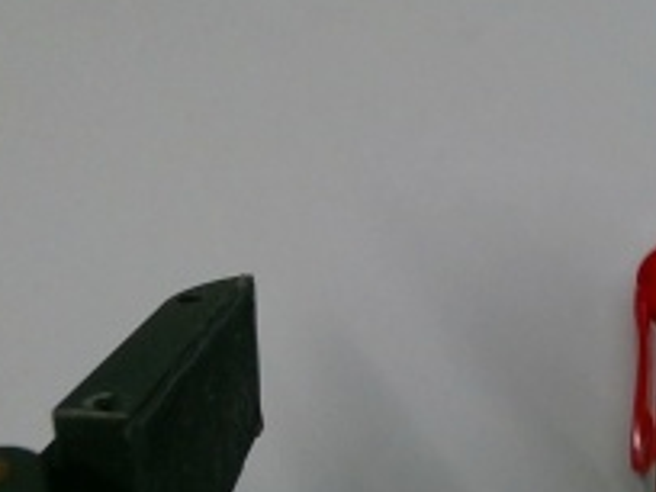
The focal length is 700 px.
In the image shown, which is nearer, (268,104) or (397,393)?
(397,393)

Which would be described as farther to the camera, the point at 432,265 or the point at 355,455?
the point at 432,265

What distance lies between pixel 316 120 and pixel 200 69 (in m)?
0.05

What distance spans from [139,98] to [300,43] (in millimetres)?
52

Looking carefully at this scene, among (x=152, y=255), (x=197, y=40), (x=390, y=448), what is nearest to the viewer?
(x=390, y=448)

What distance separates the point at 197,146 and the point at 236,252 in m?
0.04

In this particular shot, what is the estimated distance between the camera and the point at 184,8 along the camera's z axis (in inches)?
10.01

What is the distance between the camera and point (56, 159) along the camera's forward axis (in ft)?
0.71

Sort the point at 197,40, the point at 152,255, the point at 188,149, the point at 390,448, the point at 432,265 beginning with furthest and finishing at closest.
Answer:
the point at 197,40
the point at 188,149
the point at 152,255
the point at 432,265
the point at 390,448

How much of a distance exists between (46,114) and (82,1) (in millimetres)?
63

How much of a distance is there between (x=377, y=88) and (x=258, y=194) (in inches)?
1.88

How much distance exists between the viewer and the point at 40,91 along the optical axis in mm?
242

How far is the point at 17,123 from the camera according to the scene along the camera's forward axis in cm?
23.4

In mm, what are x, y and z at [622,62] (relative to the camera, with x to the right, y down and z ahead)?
(81, -51, 185)

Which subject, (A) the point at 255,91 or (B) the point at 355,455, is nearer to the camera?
(B) the point at 355,455

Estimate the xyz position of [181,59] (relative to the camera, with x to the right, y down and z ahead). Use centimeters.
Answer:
(-4.6, -6.0, 23.5)

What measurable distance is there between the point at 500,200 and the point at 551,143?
0.075ft

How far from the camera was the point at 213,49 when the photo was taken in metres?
0.23

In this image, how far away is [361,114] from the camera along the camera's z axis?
0.20 m

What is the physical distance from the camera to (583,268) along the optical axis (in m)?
0.15

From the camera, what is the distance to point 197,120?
0.700 feet

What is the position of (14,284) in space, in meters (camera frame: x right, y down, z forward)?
(-0.079, 0.010, 0.189)

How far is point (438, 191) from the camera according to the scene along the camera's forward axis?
172 millimetres
